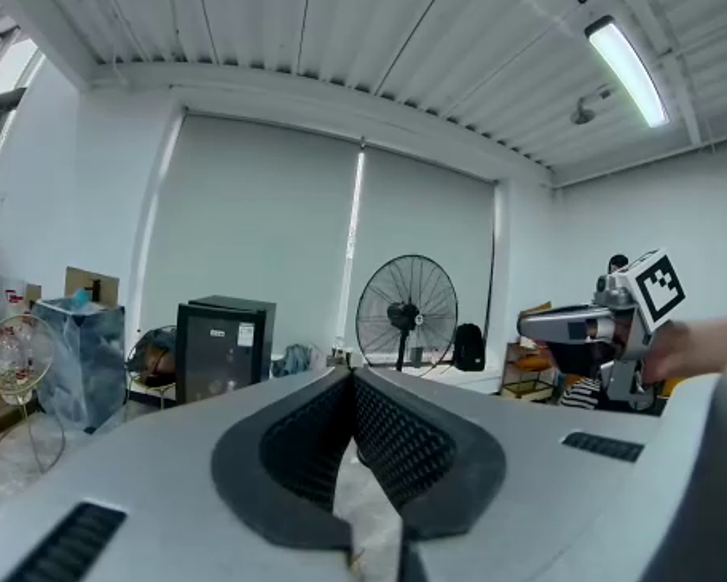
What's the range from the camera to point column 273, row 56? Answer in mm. 1320
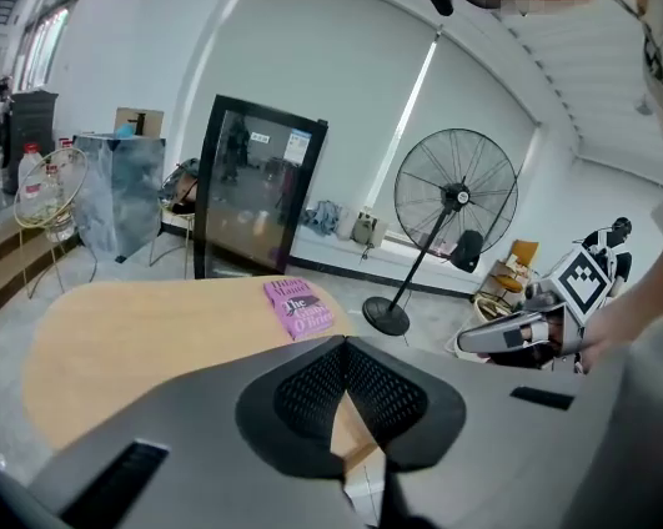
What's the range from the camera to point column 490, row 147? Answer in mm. 734
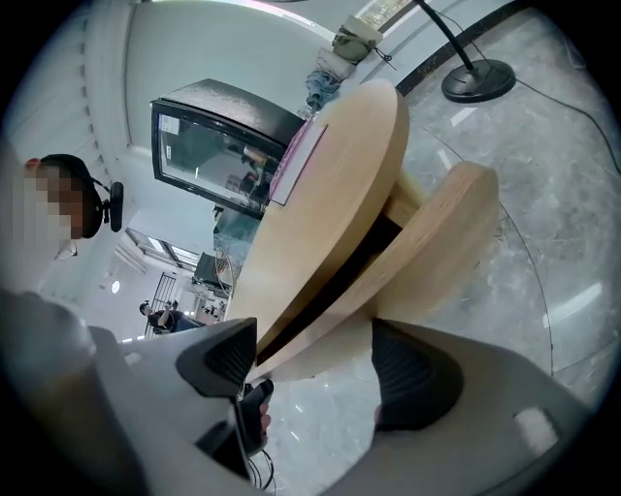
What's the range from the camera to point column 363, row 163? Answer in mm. 86
